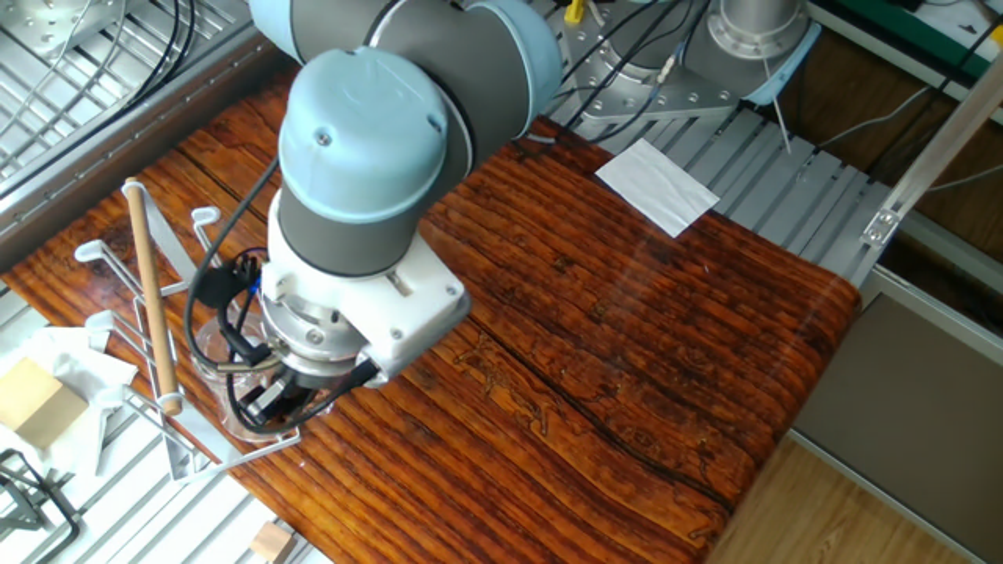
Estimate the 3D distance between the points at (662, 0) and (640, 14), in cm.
3.8
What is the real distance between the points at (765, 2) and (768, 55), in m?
0.100
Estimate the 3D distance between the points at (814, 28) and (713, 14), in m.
0.121
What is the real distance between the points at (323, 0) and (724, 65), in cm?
61.0
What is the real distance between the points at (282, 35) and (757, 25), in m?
0.562
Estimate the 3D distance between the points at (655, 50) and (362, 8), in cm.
63.6
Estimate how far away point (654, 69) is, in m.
0.991
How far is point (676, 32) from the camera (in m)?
0.913
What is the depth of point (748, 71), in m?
0.874
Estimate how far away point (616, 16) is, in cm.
97.0
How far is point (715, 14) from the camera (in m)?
0.859
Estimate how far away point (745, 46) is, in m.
0.839
